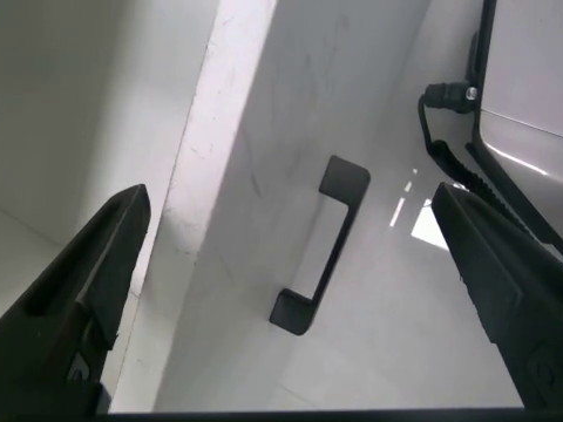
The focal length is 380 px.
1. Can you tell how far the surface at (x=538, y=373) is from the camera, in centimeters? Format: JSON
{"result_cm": 8.3}
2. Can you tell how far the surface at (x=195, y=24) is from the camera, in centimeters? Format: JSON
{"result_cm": 30.6}
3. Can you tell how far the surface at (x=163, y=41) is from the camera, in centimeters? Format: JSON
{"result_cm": 31.8}
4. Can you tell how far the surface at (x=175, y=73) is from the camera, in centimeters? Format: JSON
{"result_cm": 31.8}
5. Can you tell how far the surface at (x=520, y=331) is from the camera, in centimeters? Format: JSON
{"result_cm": 8.9}
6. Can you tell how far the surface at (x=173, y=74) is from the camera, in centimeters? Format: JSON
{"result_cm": 31.9}
